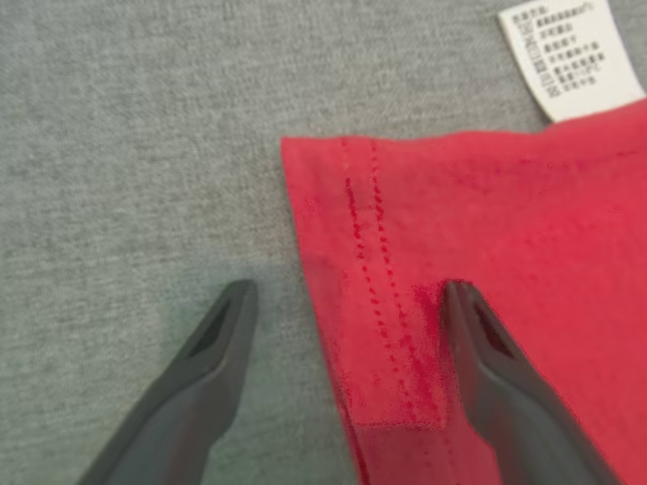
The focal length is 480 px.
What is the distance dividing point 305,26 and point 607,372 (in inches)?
3.75

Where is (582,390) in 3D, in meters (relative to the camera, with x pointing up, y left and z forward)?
(-0.031, -0.054, 0.095)

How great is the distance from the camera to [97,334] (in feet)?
0.295

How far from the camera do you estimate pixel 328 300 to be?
9.4cm

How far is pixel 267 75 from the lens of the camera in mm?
98

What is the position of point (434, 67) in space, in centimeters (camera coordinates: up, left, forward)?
(3.6, -2.3, 10.1)

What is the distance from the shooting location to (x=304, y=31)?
0.100 m

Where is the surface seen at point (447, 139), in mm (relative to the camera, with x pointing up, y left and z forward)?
(21, -26, 98)

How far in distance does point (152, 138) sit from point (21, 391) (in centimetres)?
5.4

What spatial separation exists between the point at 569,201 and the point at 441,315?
0.119 ft

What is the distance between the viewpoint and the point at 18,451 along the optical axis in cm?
8.6

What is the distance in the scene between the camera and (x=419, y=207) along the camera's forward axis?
9.6cm

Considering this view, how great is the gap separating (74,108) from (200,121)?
2.4 centimetres

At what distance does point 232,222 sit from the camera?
9.4 centimetres

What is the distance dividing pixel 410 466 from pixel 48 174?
0.091 meters

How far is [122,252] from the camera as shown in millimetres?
92

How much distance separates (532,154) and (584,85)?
2.1 cm

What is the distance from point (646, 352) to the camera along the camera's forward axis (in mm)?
97
